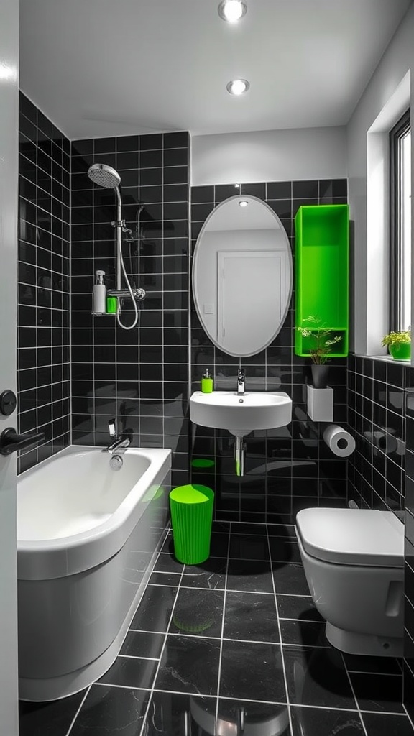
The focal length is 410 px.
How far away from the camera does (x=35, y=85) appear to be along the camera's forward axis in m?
2.03

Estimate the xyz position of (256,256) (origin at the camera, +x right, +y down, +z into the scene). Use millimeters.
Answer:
(302, -677, 2502)

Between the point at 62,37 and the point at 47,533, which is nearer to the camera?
the point at 62,37

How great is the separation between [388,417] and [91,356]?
5.73 feet

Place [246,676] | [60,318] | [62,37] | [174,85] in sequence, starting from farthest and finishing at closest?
1. [60,318]
2. [174,85]
3. [62,37]
4. [246,676]

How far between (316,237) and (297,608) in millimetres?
1932

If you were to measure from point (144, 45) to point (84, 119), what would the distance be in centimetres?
71

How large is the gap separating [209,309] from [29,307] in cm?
102

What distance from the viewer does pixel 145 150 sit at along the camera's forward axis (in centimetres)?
248

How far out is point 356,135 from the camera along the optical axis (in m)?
2.22

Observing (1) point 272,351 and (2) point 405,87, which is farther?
(1) point 272,351

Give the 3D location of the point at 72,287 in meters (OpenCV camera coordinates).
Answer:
(-0.85, -0.51, 2.61)

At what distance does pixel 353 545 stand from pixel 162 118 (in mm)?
2334

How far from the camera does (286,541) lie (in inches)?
94.3

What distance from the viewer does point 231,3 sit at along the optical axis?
151 cm

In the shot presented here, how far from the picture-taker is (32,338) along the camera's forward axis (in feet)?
7.08

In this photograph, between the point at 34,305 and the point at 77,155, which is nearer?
the point at 34,305

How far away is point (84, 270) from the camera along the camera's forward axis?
2.59m

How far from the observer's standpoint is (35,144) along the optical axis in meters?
2.15

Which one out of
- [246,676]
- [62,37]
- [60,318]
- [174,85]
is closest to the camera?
[246,676]

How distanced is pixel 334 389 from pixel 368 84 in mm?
1576

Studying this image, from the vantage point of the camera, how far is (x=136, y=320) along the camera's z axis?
2457mm

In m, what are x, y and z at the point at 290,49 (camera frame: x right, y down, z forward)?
(0.36, -1.36, 1.77)
